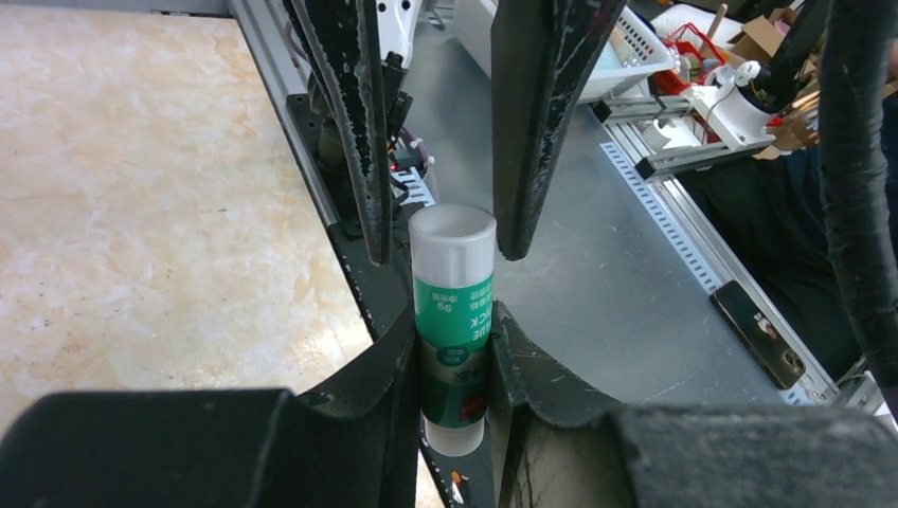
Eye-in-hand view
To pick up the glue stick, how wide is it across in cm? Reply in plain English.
Looks like 1.8 cm.

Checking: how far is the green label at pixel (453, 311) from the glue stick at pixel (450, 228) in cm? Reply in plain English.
It's about 1.9 cm.

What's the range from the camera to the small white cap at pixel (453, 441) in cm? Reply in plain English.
Around 13.1 cm.

